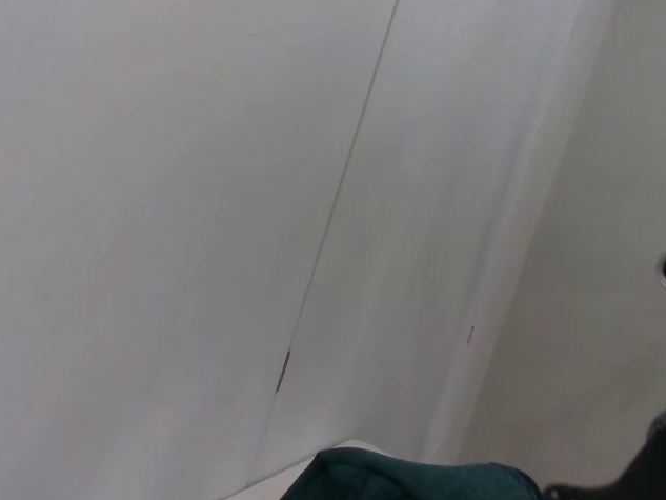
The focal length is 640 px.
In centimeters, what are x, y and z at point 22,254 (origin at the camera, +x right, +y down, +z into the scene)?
(-15.4, 0.2, 31.9)

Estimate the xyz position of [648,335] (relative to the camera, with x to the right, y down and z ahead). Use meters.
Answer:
(0.709, 0.192, 1.463)

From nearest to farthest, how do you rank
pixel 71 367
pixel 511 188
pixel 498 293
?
pixel 71 367 → pixel 511 188 → pixel 498 293

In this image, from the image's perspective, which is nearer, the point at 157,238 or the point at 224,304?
the point at 157,238

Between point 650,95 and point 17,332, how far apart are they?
1.52m

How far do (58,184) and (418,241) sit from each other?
55.5cm

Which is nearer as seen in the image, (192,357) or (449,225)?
(192,357)

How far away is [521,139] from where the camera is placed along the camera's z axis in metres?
1.12

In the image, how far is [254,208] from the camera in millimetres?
483

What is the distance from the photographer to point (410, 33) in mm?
619

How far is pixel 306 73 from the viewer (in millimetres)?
487

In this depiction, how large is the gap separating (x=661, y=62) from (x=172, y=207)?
1447mm

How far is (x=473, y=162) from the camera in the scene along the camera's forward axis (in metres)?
0.92

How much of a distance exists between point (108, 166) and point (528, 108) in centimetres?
89.2

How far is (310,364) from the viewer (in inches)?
25.85

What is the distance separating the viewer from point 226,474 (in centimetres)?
57.9

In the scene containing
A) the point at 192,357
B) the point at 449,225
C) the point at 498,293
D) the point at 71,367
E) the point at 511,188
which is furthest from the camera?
the point at 498,293

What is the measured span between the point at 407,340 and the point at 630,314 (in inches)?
31.62

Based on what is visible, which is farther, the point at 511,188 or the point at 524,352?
the point at 524,352

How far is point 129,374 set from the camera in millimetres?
418

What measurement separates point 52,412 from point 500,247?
1.01 metres

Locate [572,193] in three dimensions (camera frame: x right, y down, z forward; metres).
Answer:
(0.570, -0.135, 1.543)

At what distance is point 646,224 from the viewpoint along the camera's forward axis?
148.1cm
